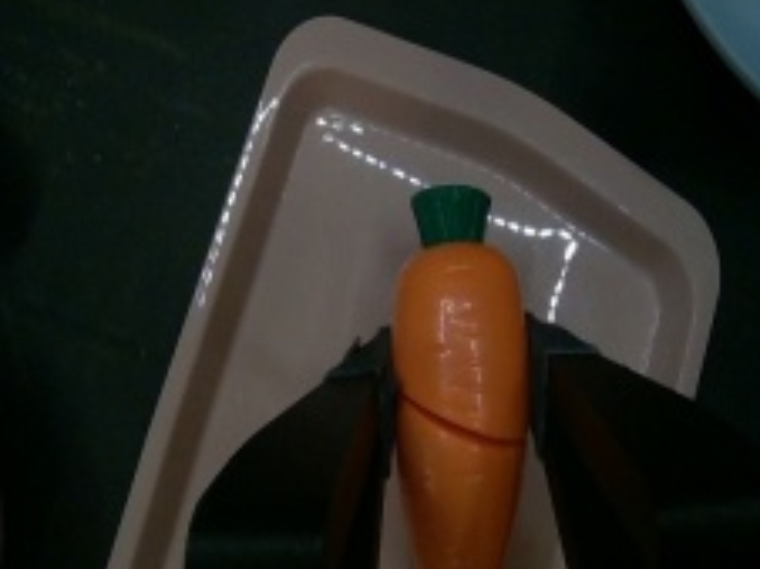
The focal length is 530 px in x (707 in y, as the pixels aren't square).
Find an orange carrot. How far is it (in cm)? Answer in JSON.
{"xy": [459, 479], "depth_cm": 11.7}
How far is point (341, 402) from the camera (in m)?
0.101
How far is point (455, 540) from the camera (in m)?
0.118
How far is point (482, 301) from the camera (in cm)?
12.4
